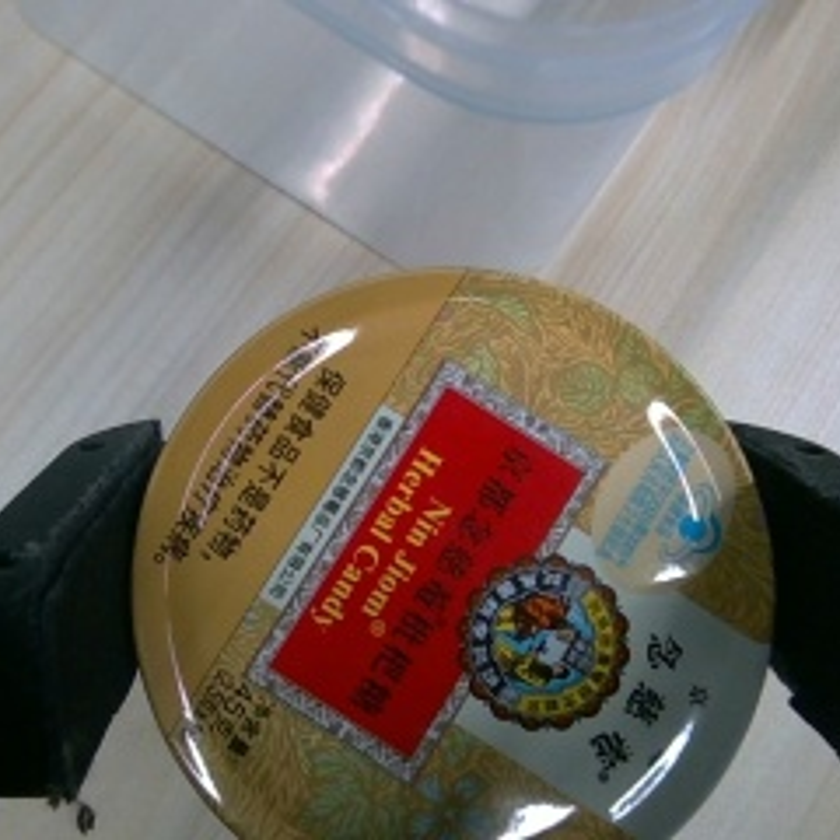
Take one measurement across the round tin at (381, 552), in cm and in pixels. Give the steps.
Real size ≈ 6.7 cm
Edges: (138, 552), (768, 552)
Apparent size = 768 - 138 = 630 px
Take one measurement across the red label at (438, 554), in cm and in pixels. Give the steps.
Real size ≈ 3.4 cm
Edges: (340, 712), (517, 430)
Apparent size = sqrt((517 - 340)^2 + (712 - 430)^2) = 333 px
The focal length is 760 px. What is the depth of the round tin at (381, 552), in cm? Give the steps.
Depth = focal length * real size / apparent size = 760 * 6.7 / 630 = 8.1 cm
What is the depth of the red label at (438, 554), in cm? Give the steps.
Depth = focal length * real size / apparent size = 760 * 3.4 / 333 = 7.8 cm
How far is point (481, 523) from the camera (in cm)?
8.0
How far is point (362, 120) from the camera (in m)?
0.21
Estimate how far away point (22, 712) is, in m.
0.07
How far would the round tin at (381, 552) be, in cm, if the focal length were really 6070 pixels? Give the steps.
Depth = focal length * real size / apparent size = 6070 * 6.7 / 630 = 64.6 cm
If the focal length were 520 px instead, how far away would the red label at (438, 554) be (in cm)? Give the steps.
Depth = focal length * real size / apparent size = 520 * 3.4 / 333 = 5.3 cm
